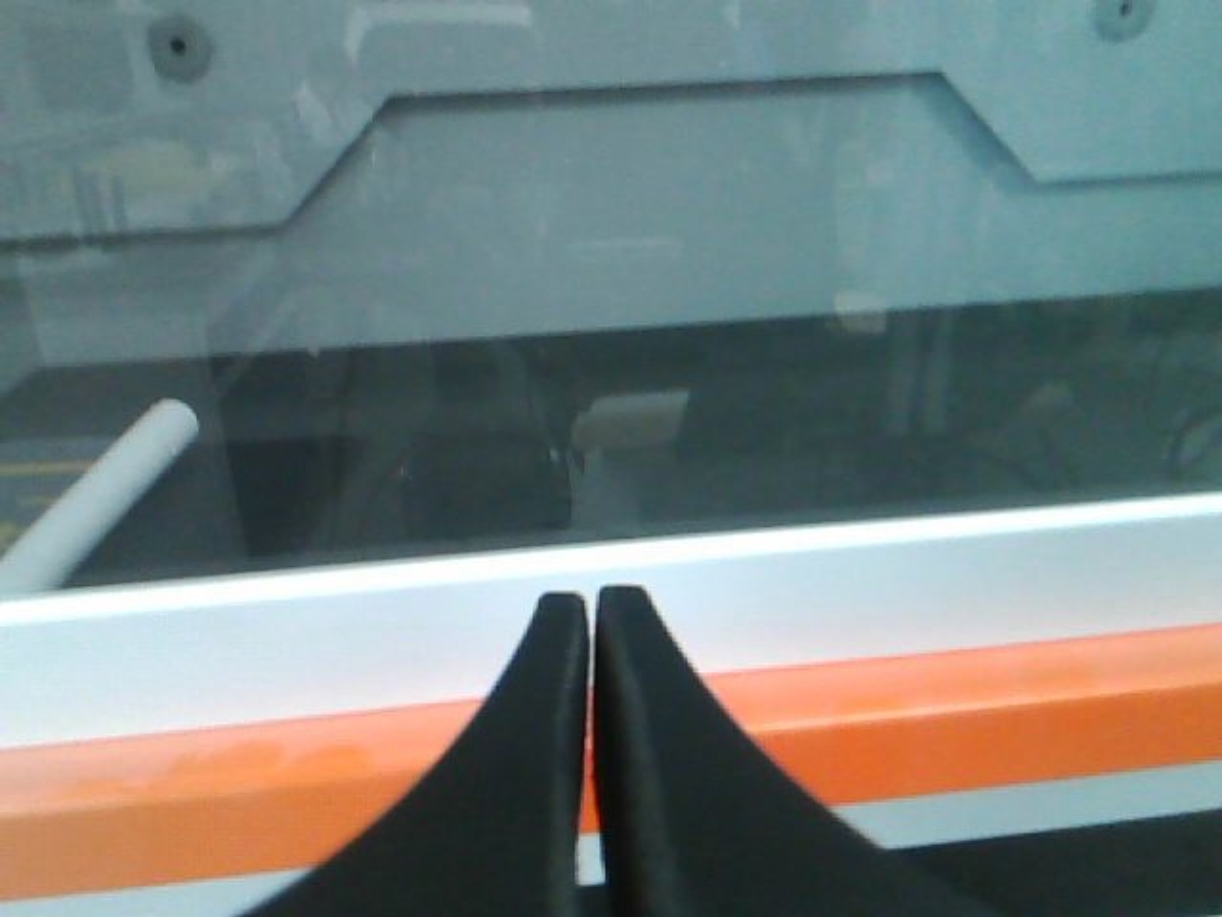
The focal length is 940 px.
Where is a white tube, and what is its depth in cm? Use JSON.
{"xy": [105, 493], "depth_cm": 57.5}
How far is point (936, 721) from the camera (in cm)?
22.5
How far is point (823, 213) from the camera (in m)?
0.946
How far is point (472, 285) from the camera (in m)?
0.942
